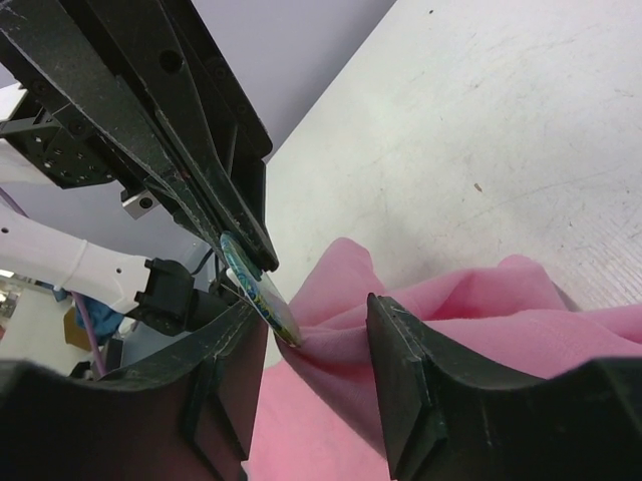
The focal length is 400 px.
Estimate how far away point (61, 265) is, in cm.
44.9
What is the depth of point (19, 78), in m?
0.147
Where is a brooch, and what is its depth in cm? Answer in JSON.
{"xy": [259, 291], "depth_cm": 11.7}
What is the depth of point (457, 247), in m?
0.347
